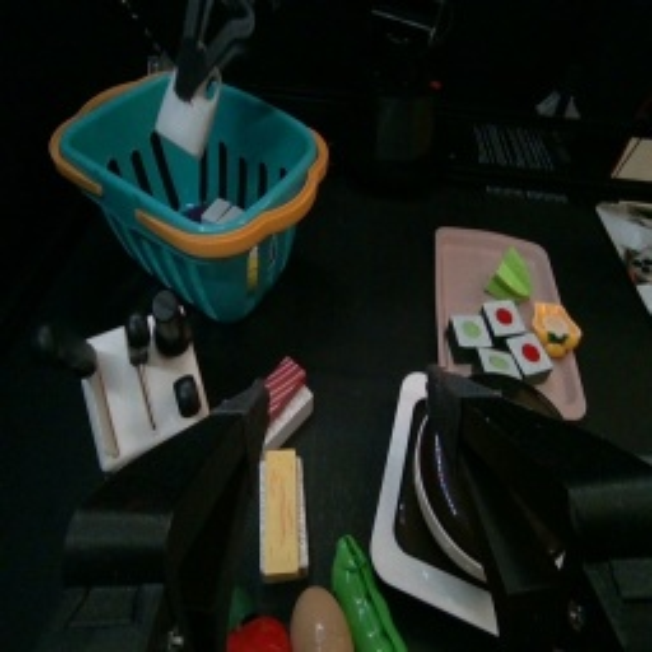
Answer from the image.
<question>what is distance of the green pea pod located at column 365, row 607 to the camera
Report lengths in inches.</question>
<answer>Estimated at 10.2 inches.</answer>
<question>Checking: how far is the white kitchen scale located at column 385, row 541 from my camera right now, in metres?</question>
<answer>About 0.282 metres.</answer>
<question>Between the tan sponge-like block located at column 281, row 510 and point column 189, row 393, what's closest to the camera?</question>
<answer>It looks like point column 189, row 393 is nearer.</answer>
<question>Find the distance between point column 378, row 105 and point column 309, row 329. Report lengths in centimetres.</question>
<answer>Around 24.3 centimetres.</answer>
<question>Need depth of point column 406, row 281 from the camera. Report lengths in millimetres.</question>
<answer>Roughly 452 millimetres.</answer>
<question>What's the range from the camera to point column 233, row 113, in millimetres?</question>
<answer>Close to 462 millimetres.</answer>
